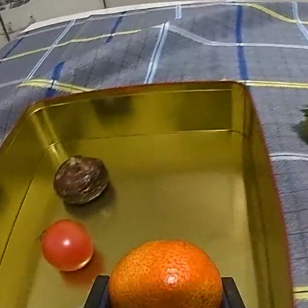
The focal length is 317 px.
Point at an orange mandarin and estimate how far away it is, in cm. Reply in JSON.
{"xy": [164, 292], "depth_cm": 9.7}
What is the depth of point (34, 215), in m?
0.22
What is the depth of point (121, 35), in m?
0.43
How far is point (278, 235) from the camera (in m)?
0.15
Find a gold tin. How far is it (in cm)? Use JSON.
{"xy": [142, 116], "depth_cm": 24.8}
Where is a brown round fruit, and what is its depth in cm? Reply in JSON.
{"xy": [79, 179], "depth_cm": 21.0}
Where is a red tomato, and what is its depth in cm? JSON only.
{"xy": [67, 243], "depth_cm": 17.4}
